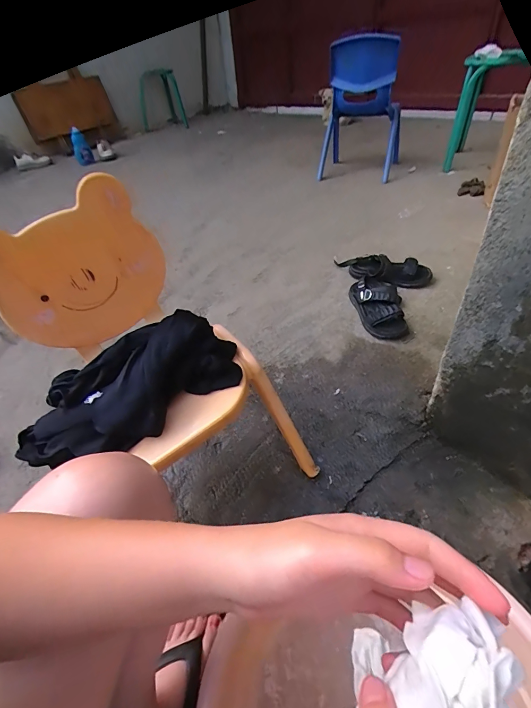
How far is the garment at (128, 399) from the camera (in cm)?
55.9
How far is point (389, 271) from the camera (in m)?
1.018
